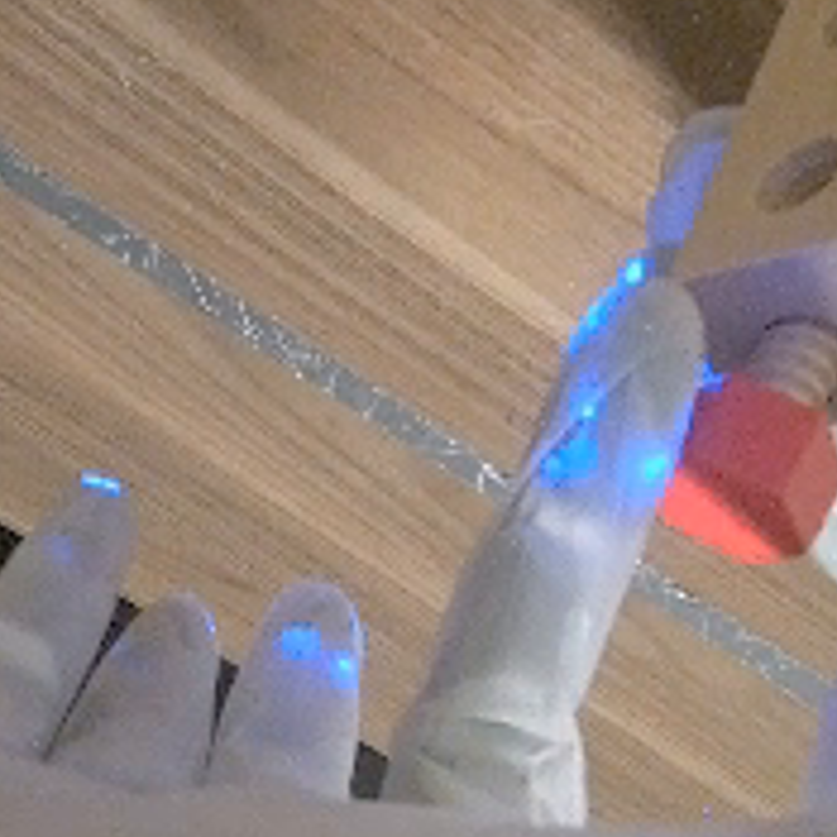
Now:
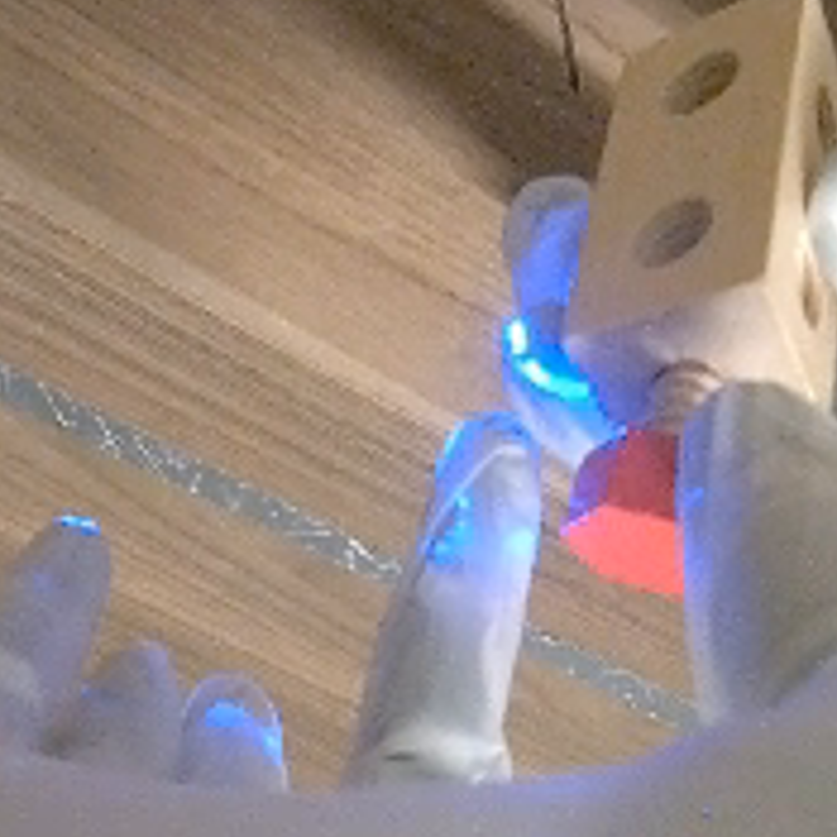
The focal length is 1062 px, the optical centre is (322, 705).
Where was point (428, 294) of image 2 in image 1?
[582, 200]
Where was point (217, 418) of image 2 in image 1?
[357, 317]
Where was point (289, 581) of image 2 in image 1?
[417, 496]
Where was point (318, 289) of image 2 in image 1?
[467, 186]
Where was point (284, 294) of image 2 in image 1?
[432, 188]
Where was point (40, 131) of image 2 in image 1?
out of view
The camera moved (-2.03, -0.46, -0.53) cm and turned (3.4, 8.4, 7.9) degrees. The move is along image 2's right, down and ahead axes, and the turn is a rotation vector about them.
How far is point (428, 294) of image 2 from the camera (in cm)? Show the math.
Same point in image 1: (582, 200)
Lens distortion: small, but non-square pixels can throw off triangulation
Estimated depth ≈ 30.8 cm
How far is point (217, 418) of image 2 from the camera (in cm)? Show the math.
Same point in image 1: (357, 317)
Lens distortion: small, but non-square pixels can throw off triangulation
Estimated depth ≈ 36.7 cm
